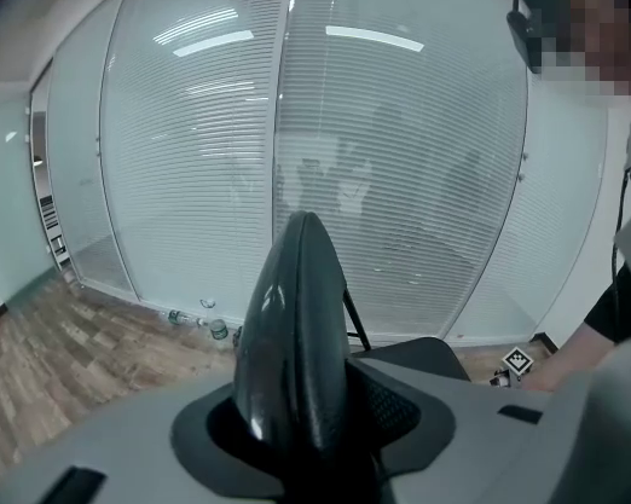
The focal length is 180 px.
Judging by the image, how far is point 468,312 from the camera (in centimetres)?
84.7

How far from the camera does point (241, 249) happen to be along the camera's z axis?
82.1 centimetres

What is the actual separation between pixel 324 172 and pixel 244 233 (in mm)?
429

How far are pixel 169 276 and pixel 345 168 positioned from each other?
111.6 cm

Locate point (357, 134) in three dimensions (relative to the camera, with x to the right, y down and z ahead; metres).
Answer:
(0.153, -0.439, 0.623)

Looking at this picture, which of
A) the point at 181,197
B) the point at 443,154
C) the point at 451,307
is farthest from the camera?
the point at 451,307

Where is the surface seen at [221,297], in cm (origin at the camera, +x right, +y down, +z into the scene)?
(-53.0, 25.1, 94.1)

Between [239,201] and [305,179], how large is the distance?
0.944ft

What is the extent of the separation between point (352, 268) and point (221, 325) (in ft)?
2.384

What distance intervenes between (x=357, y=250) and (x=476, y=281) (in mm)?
688

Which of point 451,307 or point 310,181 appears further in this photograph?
point 451,307

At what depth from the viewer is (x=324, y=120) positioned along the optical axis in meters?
0.613

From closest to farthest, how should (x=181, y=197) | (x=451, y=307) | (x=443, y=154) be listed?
(x=443, y=154) < (x=181, y=197) < (x=451, y=307)

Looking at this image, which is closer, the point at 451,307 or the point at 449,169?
the point at 449,169

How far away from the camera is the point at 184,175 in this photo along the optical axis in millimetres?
708

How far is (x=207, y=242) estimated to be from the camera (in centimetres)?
82.1

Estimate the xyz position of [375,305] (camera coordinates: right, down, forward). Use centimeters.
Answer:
(31.2, 27.3, 89.5)

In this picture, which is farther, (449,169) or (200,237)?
(200,237)

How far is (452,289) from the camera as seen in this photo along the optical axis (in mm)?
813

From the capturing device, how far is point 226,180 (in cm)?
70.9

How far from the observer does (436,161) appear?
622 mm

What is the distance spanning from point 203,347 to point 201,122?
111.9cm

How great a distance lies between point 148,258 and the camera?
0.898m
